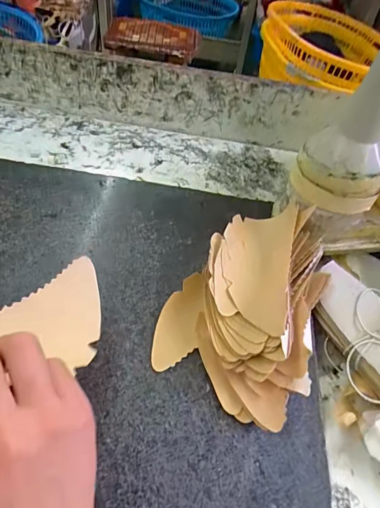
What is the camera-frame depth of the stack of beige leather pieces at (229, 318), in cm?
33.6
